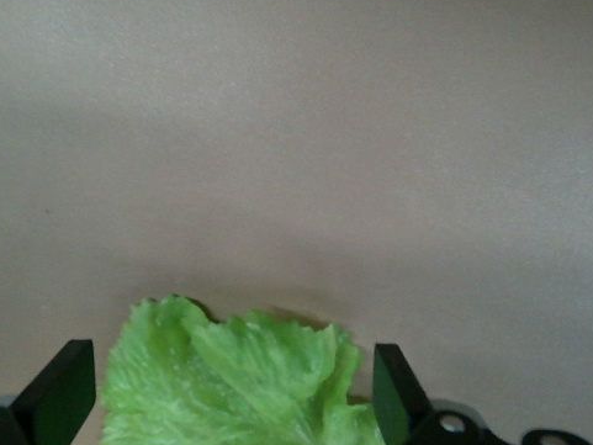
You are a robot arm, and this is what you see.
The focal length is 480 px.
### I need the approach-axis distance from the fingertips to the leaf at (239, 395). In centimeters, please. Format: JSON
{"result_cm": 3.0}

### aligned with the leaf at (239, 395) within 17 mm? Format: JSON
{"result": false}

